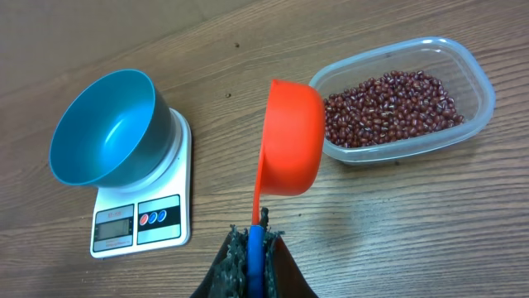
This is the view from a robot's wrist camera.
> Tell me how wide the blue bowl is.
roughly 165 millimetres
> Which of the blue bowl or the white scale is the shorter distance from the camera?
the white scale
